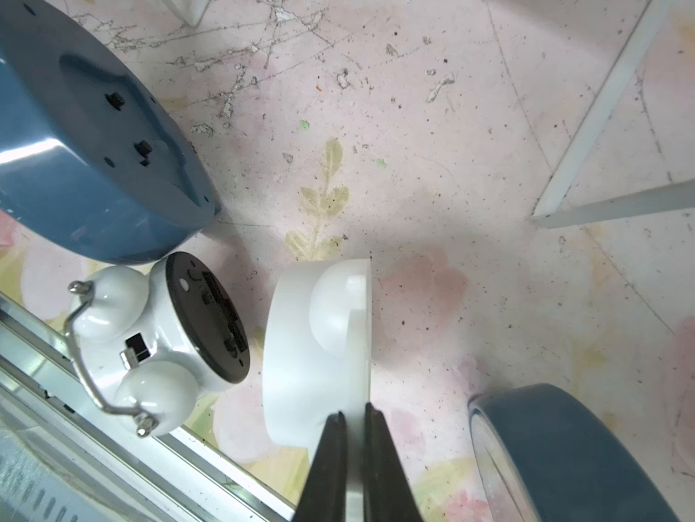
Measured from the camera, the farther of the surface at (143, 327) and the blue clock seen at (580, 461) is the surface at (143, 327).
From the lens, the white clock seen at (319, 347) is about 11.4 centimeters away.
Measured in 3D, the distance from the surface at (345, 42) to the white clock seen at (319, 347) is 20.0 centimeters.
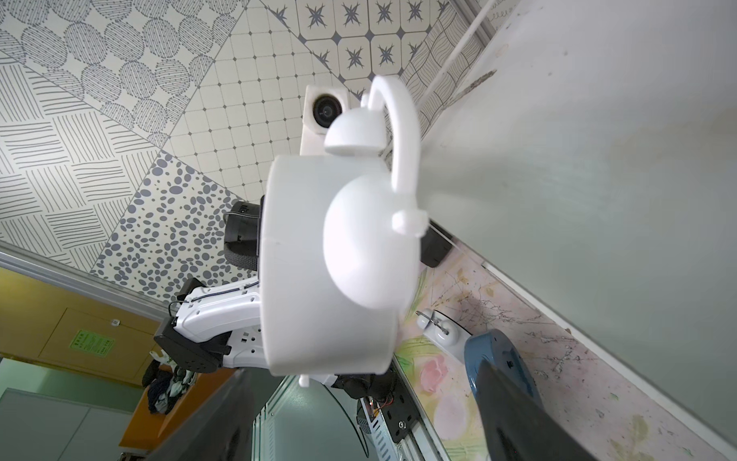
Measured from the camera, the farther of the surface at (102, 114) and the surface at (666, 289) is the surface at (102, 114).
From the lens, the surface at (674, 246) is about 9.3 centimeters away.
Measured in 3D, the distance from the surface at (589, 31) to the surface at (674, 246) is 13.8 centimeters.
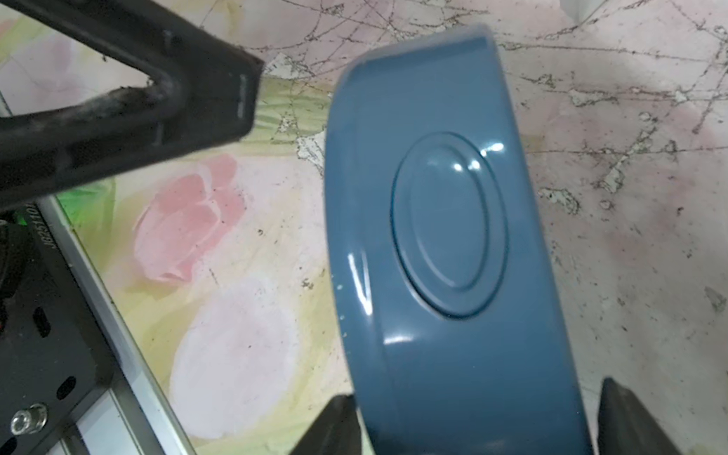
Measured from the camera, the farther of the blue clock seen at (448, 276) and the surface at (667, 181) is the surface at (667, 181).
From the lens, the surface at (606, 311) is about 18.0 centimeters away.
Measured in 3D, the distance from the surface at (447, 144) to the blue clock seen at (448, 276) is 2.2 centimeters.
